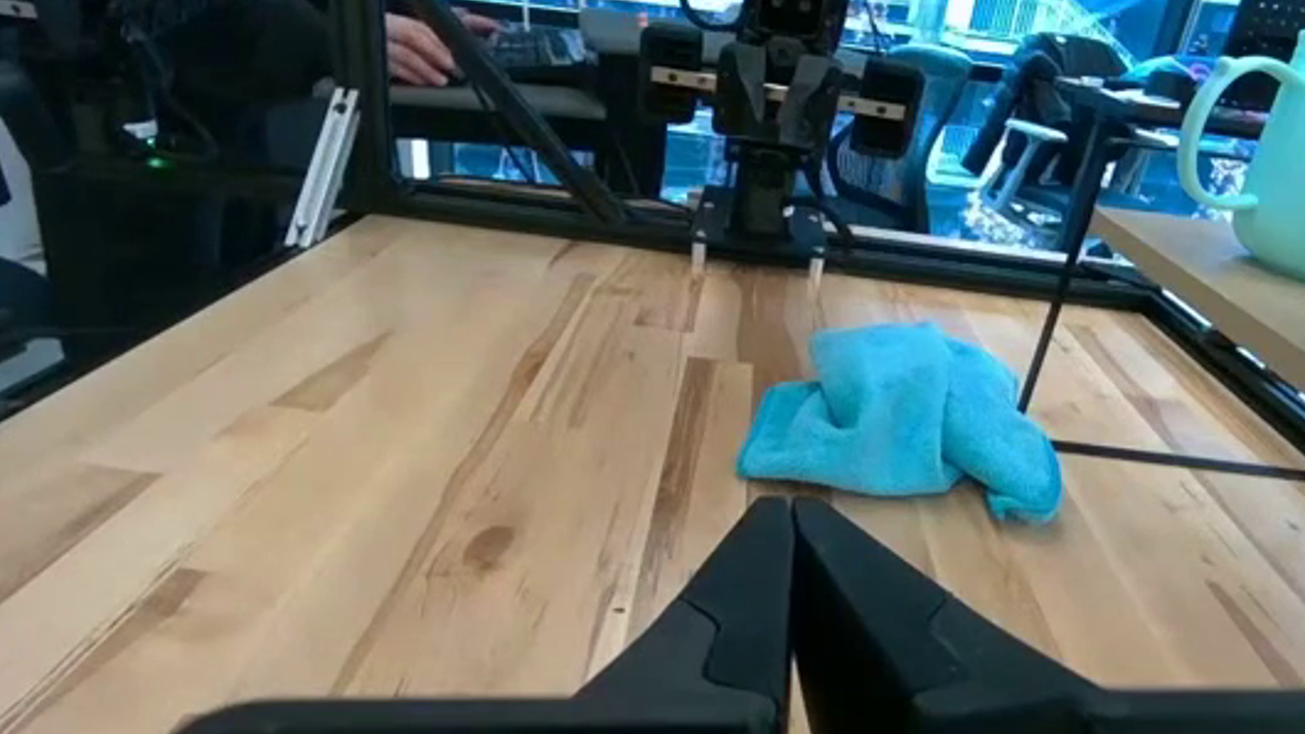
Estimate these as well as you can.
Turning the camera which way, left or right, would succeed in moving the blue-teal cloth at (907, 419) toward the centre of the frame? Answer: right
To slide the blue-teal cloth at (907, 419) to the horizontal centre of the photo, which way should it move, right or left? Answer: left
